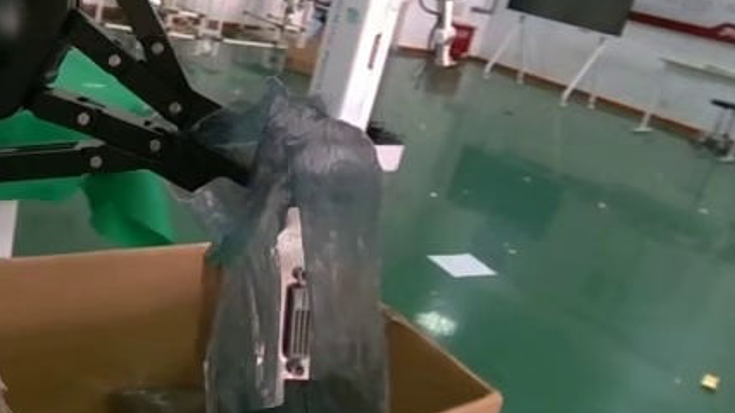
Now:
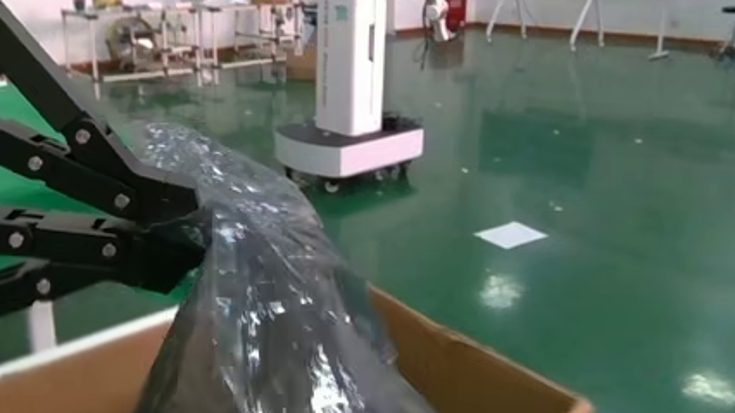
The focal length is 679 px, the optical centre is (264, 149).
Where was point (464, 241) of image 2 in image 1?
[417, 260]
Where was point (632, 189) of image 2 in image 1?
[585, 249]
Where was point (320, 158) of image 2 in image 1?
hidden
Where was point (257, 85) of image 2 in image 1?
[253, 67]
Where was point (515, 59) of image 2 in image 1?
[506, 101]
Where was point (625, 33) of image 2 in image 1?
[615, 102]
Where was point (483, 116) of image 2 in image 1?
[463, 148]
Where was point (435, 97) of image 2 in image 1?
[422, 119]
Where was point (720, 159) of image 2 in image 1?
[673, 241]
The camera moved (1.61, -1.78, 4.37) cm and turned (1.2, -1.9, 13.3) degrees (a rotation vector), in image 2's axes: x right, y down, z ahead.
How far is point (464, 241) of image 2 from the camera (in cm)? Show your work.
In image 1: (417, 260)
Lens distortion: small
With the camera's turn undone = (417, 260) rotated by (-1.2, 1.9, -13.3) degrees = (465, 234)
Shift in y = 234 − 241 = -7 px, too small to triangulate
Depth ≈ 271.4 cm
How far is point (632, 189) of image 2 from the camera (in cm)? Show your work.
In image 1: (585, 249)
Lens distortion: small
With the camera's turn undone = (585, 249) rotated by (-1.2, 1.9, -13.3) degrees = (630, 185)
Shift in y = 185 − 189 = -4 px, too small to triangulate
Depth ≈ 318.4 cm
